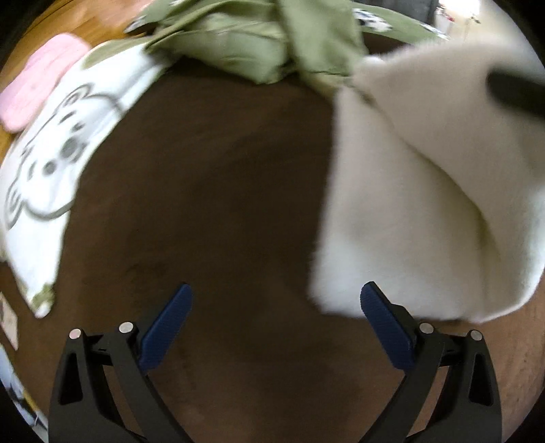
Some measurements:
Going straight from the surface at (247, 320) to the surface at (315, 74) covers 32.0 centimeters.
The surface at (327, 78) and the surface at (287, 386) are 36.8 centimeters apart.
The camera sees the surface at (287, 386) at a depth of 13.7 centimeters.
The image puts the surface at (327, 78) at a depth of 23.8 centimeters.
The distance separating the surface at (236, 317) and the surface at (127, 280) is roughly 12.0 centimeters.
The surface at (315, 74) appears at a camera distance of 24.1 centimeters.
